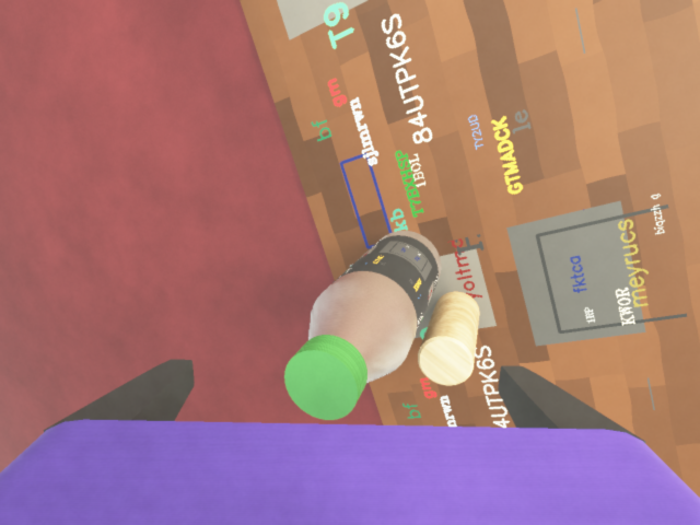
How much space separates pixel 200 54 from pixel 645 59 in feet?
0.93

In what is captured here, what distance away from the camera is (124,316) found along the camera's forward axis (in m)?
0.41

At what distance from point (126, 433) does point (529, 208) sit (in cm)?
24.5

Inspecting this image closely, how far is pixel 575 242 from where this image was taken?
25.7 cm

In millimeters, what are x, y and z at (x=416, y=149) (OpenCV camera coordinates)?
(43, -74, 272)

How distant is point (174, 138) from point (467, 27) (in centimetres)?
23.2

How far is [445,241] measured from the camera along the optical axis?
28.3 centimetres

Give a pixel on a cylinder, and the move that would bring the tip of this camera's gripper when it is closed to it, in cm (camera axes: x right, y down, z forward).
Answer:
[450, 339], offset (5.5, 0.1, 7.6)

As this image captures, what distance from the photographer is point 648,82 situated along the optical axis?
223mm

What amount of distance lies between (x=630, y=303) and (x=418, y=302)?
0.14m

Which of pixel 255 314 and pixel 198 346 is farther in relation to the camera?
pixel 198 346

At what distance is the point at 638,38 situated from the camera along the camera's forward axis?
0.22m

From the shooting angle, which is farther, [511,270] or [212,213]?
[212,213]

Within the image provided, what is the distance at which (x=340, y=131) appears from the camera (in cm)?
28.5

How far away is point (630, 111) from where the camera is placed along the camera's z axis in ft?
0.75

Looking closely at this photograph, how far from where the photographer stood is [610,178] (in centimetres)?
24.1

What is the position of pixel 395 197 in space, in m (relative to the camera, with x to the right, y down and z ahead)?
(0.031, -0.045, 0.286)

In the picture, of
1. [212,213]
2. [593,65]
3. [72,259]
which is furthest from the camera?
[72,259]

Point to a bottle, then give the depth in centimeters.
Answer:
(363, 324), 17.5 centimeters
